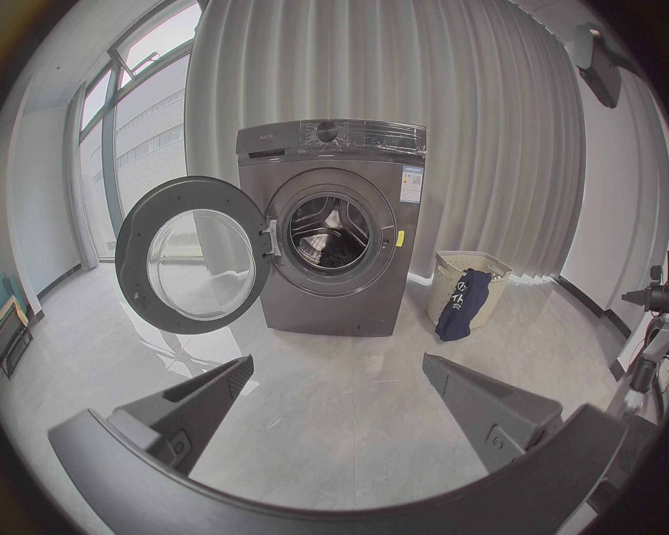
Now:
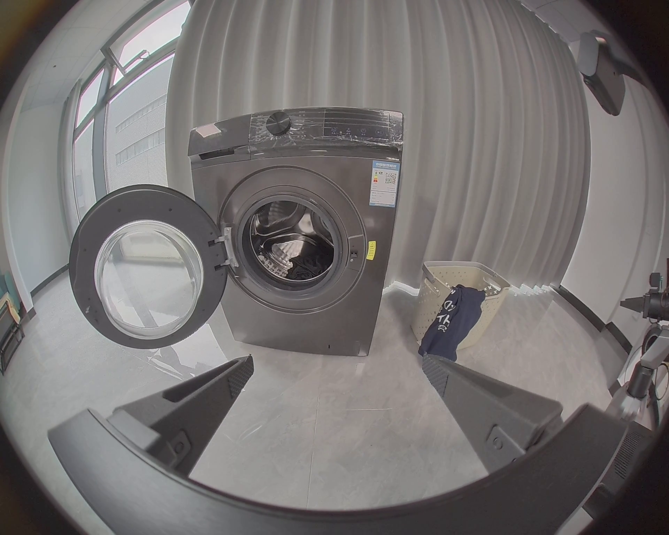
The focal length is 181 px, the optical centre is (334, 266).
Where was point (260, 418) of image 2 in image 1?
[302, 395]
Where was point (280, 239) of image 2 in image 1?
[308, 233]
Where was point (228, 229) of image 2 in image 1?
[273, 221]
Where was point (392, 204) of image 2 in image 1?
[417, 200]
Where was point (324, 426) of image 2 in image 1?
[361, 397]
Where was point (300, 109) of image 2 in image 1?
[344, 120]
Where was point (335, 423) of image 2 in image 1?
[371, 394]
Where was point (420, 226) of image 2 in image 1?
[429, 220]
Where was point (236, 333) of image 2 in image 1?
[270, 320]
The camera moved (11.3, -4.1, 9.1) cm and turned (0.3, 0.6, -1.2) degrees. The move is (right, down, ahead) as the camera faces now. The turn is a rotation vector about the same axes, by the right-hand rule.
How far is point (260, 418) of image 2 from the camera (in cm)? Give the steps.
Same point in image 1: (302, 395)
Lens distortion: too large to triangulate
Depth ≈ 45.9 cm
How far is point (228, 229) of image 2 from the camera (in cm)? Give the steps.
Same point in image 1: (273, 221)
Lens distortion: too large to triangulate
Depth ≈ 49.4 cm
